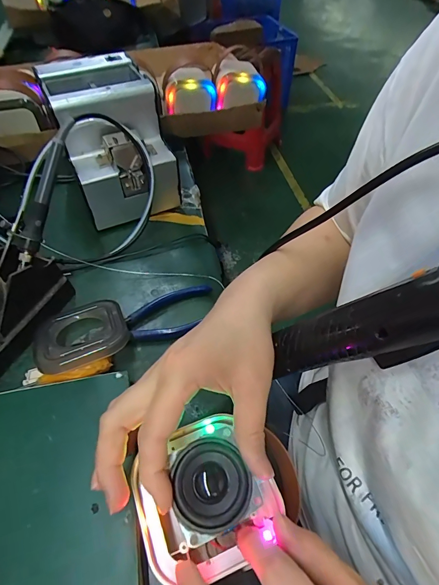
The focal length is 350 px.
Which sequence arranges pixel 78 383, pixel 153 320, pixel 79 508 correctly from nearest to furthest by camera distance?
pixel 79 508, pixel 78 383, pixel 153 320

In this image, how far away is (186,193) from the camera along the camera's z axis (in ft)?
1.704

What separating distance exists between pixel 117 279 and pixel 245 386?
0.826ft

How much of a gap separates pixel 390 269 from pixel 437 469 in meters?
0.121

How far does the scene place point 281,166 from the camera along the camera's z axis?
1777 millimetres

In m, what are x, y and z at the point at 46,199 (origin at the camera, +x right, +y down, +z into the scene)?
(-0.180, -0.097, 0.359)

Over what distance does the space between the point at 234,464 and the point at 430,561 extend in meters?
0.115

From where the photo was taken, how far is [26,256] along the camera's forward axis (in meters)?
0.360

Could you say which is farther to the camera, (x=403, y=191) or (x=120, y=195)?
(x=120, y=195)

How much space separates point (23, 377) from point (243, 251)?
1.172m

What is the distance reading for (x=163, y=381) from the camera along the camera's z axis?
0.690ft

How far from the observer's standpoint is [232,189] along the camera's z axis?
161.3cm

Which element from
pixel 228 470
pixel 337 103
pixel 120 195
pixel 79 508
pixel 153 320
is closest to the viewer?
pixel 228 470

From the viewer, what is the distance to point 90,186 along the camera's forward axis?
412 mm

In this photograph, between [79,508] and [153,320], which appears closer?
[79,508]

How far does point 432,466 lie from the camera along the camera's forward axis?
0.189 metres

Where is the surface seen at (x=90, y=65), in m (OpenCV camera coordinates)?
(-0.165, -0.292, 0.445)

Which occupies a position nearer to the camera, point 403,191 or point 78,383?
point 403,191

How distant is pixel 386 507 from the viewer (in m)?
0.225

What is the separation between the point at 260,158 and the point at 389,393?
65.66 inches

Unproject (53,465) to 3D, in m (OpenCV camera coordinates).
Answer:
(-0.131, 0.136, 0.273)

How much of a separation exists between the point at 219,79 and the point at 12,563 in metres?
0.671

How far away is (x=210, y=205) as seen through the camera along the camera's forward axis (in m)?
1.535
